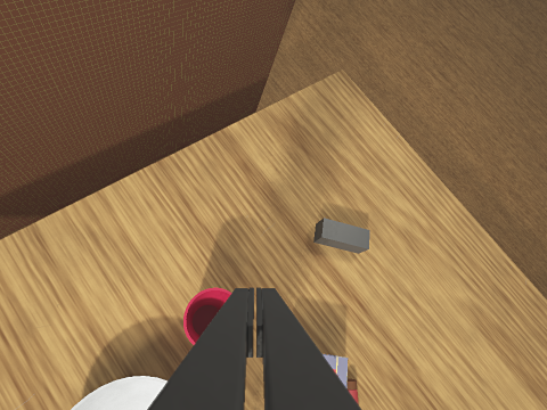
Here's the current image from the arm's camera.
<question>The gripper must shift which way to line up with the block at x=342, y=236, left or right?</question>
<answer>right</answer>
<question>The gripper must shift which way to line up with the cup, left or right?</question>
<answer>left</answer>
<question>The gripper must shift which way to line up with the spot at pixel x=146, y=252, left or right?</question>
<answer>left</answer>
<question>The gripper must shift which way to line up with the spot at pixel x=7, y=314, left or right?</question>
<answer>left</answer>
